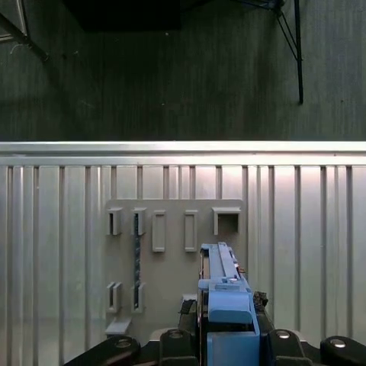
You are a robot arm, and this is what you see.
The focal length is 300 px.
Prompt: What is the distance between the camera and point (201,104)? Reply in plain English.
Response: From the lens, point (201,104) is about 1.28 m away.

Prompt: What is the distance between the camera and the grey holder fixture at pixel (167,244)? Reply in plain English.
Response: From the lens, the grey holder fixture at pixel (167,244) is about 0.44 m away.

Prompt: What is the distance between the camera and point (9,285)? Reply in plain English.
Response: From the lens, point (9,285) is about 0.47 m away.

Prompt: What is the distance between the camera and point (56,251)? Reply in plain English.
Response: From the lens, point (56,251) is about 0.46 m away.

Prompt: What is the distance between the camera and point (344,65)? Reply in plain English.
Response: From the lens, point (344,65) is about 1.25 m away.

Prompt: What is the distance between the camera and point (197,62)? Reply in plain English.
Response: From the lens, point (197,62) is about 1.28 m away.

